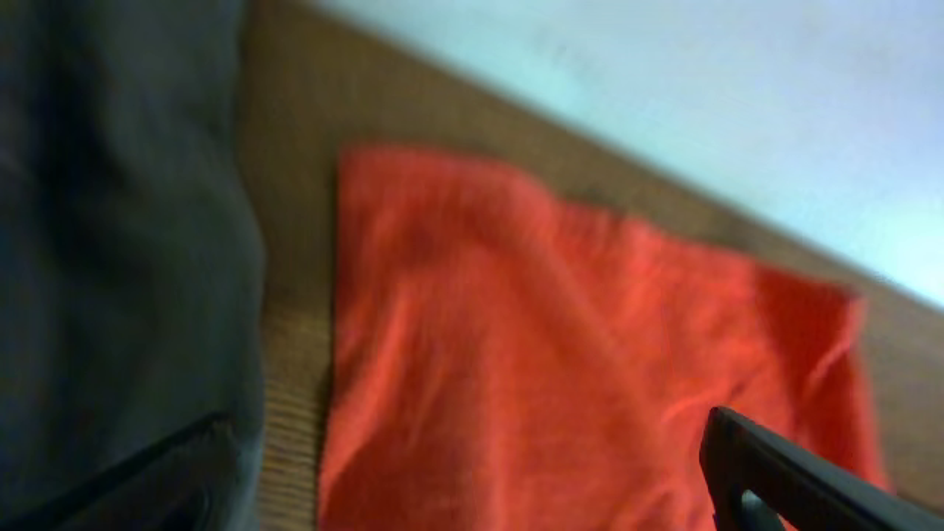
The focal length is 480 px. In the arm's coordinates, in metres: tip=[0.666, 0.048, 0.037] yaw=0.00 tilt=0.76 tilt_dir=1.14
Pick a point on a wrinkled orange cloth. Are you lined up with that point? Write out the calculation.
Wrinkled orange cloth: at (552, 331)
Where the gripper would land if lowered straight down: (415, 418)
Error right in the image ≈ 0.044 m
Error up in the image ≈ 0.025 m
Image right, in the arm's axes = (cos(yaw), sin(yaw)) = (cos(0.00), sin(0.00)) = (1.000, 0.000)
Image up, in the arm's axes = (-sin(yaw), cos(yaw)) = (0.000, 1.000)
Move = error right × image right + error up × image up = 0.044 × (1.000, 0.000) + 0.025 × (0.000, 1.000) = (0.044, 0.025) m
Target = tip + move = (0.666, 0.048) + (0.044, 0.025) = (0.710, 0.073) m
Distance to move = √(0.044² + 0.025²) = 0.051 m
Lined up (within 0.02 m)? 0.051 ≥ 0.02, so no
